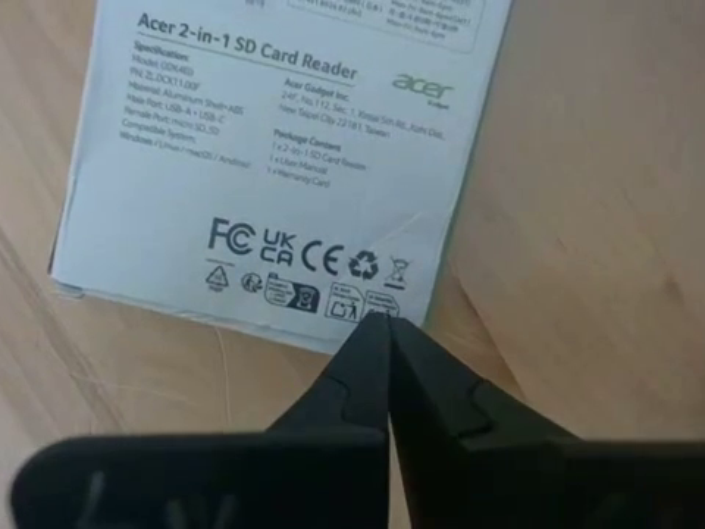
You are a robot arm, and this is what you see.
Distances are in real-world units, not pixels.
Q: distance between the spot at pixel (586, 190) and the spot at pixel (511, 157)? -> roughly 19 mm
How much greater is the camera distance to the spot at pixel (511, 157) than to the spot at pixel (80, 468)? -> roughly 77 mm
What depth does the camera see the spot at pixel (121, 77) at? -> roughly 95 mm
Depth of the spot at pixel (381, 316) from the viewer? -> roughly 99 mm
